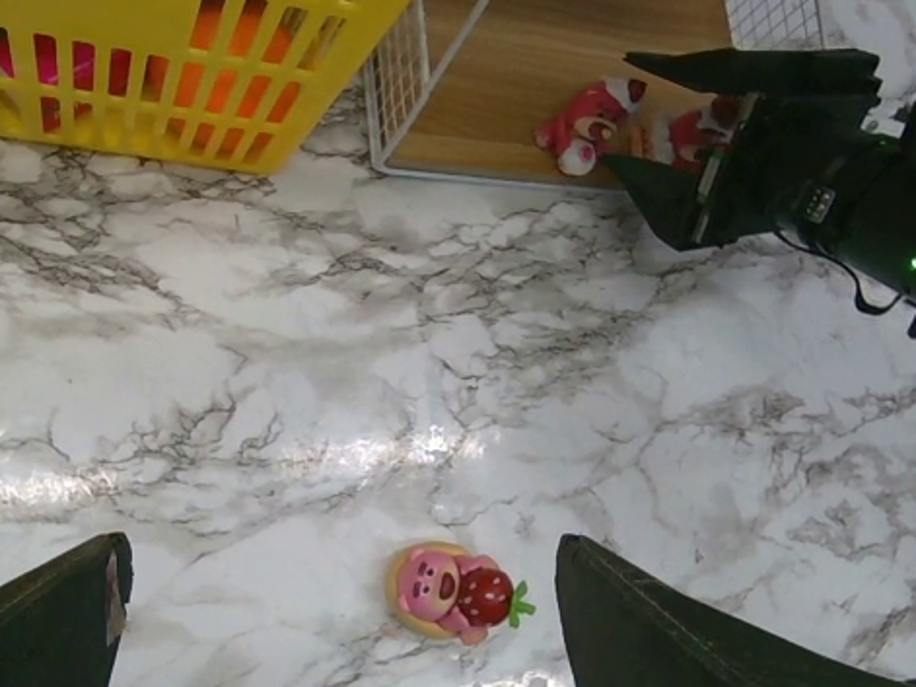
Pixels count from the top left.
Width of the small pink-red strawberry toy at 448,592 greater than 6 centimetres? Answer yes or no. no
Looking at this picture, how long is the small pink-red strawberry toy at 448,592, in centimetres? roughly 7.8 centimetres
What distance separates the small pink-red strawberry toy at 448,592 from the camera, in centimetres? roughly 39.9 centimetres
